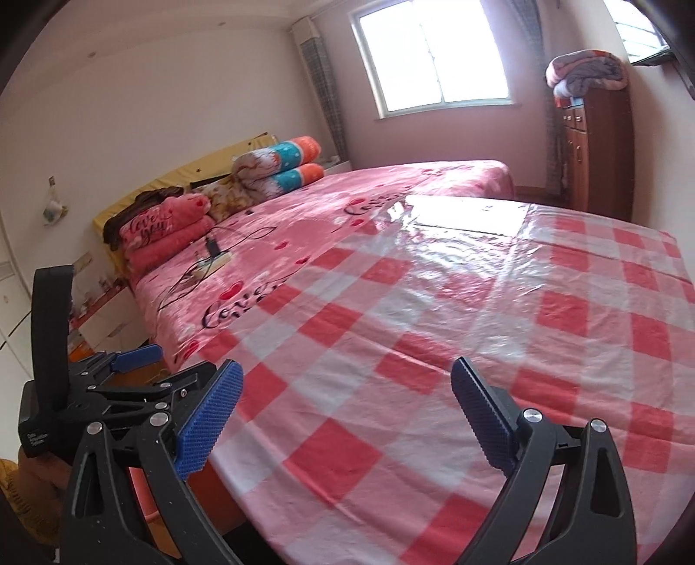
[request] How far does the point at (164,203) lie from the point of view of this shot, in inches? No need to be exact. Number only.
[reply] 54
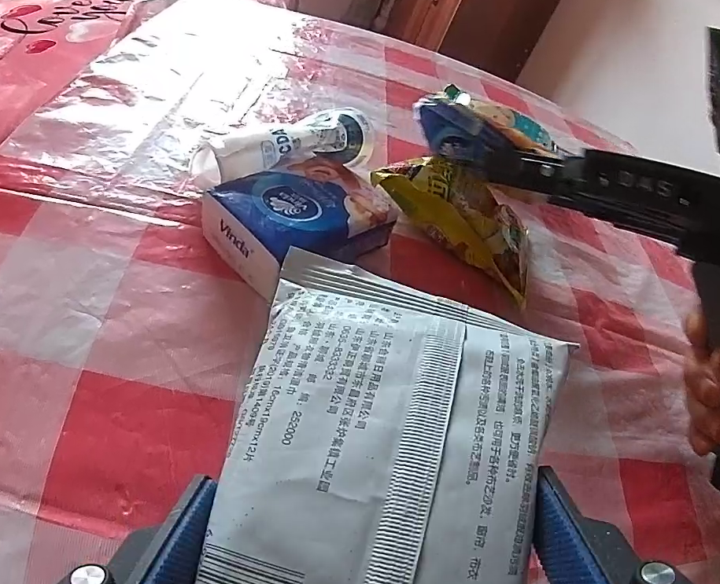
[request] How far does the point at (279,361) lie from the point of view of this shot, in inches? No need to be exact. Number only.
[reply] 5
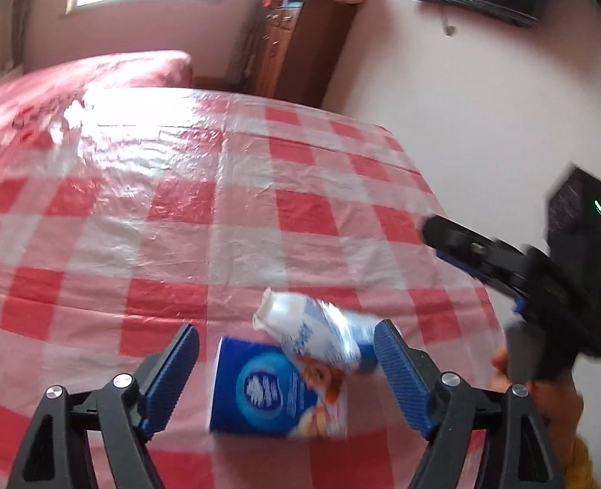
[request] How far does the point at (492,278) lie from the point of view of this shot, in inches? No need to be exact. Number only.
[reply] 4
